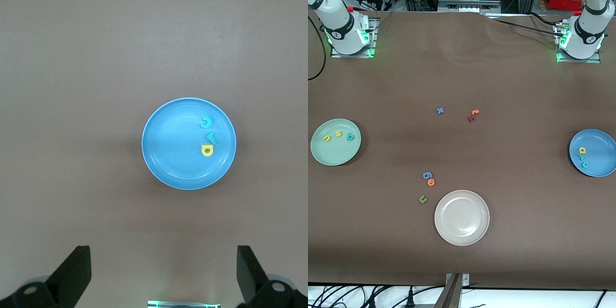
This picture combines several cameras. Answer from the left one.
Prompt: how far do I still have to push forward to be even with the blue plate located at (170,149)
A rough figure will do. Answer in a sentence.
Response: Depth-wise, along the approach, the blue plate located at (170,149) lies in front of the fingers by 383 mm.

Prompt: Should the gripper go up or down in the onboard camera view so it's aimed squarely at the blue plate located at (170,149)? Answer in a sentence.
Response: To point right at the blue plate located at (170,149), the image-frame shift for the gripper is up.

